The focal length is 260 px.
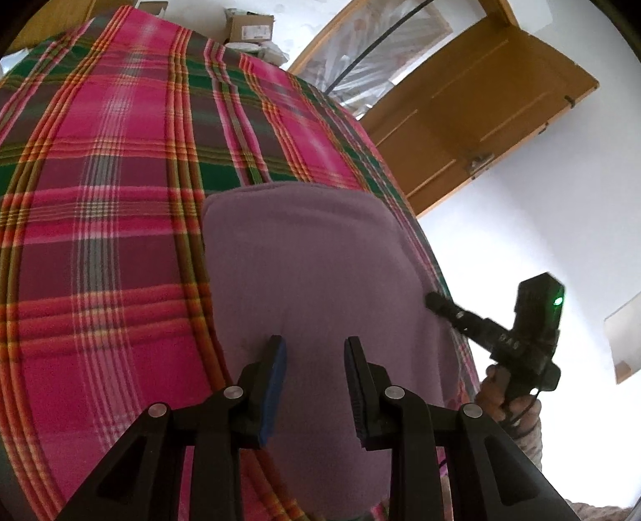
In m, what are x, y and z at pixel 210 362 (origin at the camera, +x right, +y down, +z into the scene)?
(-0.062, 0.056, 0.127)

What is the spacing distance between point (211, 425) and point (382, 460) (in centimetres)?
13.4

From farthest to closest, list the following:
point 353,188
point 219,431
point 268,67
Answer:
point 268,67
point 353,188
point 219,431

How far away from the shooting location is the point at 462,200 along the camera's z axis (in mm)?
1361

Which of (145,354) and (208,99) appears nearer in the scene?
(145,354)

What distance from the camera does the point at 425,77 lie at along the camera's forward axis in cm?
137.4

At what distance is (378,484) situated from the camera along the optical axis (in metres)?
0.118

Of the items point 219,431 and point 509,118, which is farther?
point 509,118

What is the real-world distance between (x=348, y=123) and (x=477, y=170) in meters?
0.941

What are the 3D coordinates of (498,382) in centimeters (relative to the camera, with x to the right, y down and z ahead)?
(18.3, 12.1, 19.5)

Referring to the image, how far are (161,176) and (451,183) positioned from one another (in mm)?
1379

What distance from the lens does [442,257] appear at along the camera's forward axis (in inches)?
58.13

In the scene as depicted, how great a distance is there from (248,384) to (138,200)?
0.480ft

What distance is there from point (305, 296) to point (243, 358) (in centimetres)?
5.0

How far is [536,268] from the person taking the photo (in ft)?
3.400

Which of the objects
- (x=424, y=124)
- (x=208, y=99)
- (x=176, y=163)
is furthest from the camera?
(x=424, y=124)

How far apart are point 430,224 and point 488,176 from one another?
1.628 ft

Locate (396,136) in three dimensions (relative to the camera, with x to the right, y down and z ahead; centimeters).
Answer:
(50.4, -83.6, 154.3)

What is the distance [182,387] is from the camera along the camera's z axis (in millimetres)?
109

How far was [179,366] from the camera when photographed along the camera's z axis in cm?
11.4

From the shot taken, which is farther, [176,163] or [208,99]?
[208,99]

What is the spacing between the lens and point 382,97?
1.678m

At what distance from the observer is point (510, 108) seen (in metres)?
0.926
